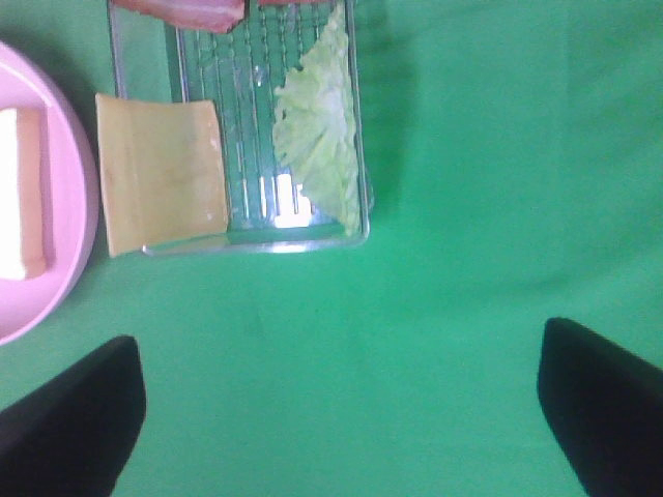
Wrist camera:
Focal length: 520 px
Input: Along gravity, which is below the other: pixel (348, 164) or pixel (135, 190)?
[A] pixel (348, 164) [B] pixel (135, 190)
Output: [A] pixel (348, 164)
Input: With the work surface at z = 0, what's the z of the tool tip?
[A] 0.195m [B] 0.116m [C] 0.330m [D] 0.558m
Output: [A] 0.195m
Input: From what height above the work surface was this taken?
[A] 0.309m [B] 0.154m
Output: [A] 0.309m
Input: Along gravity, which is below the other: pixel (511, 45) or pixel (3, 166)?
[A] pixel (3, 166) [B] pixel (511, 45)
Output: [B] pixel (511, 45)
